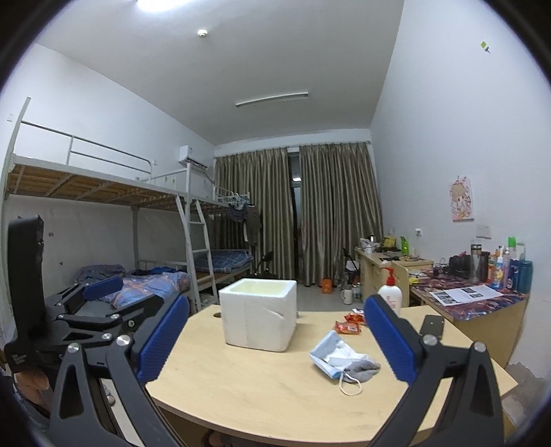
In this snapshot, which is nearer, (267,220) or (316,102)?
(316,102)

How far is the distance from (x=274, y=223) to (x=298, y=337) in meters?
3.310

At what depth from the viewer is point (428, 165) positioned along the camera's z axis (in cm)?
143.8

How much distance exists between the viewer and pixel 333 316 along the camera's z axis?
25.94 inches

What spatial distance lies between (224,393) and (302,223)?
11.333 feet

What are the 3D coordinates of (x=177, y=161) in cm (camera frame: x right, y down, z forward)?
(-160.0, -119.8, 305.0)

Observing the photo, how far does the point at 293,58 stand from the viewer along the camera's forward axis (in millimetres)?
1792

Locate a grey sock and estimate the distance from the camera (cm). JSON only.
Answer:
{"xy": [363, 370], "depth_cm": 32.7}

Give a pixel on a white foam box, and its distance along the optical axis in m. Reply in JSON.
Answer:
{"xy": [258, 316], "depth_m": 0.462}

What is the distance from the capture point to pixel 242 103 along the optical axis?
2.676 m

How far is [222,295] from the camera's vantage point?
1.600 ft

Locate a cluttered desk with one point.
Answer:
(469,306)

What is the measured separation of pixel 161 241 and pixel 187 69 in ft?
7.698

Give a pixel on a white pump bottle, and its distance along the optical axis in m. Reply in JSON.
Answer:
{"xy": [391, 292], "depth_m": 0.492}

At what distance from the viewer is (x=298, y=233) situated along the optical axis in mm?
3903

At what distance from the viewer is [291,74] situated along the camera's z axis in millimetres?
2084

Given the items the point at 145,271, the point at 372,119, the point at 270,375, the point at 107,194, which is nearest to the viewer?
the point at 270,375

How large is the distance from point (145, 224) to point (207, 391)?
2696mm

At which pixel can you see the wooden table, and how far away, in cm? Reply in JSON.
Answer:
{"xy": [258, 388], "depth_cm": 31.5}

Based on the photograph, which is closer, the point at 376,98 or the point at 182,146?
the point at 376,98

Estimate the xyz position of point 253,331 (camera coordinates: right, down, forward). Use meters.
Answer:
(-0.054, 0.233, 0.467)

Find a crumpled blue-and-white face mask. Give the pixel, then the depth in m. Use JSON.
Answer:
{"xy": [330, 354], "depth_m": 0.404}

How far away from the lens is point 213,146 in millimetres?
4132
